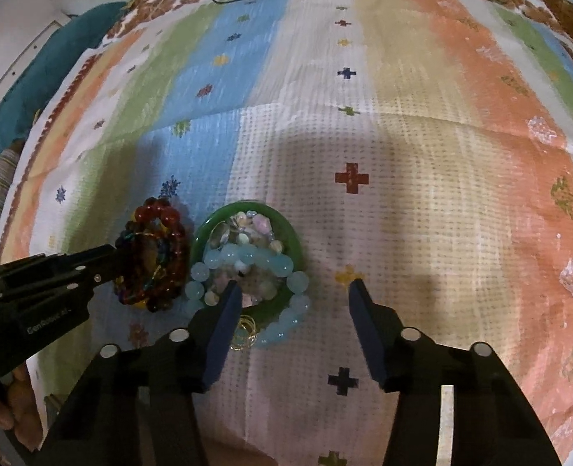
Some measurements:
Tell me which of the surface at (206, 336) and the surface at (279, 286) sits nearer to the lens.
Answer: the surface at (206, 336)
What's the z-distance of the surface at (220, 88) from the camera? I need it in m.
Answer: around 0.213 m
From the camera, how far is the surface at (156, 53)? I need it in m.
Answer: around 0.291 m
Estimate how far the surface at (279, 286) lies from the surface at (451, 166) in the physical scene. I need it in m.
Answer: around 0.134 m
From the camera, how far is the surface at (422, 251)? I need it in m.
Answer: around 0.128 m
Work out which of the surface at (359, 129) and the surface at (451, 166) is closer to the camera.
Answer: the surface at (451, 166)
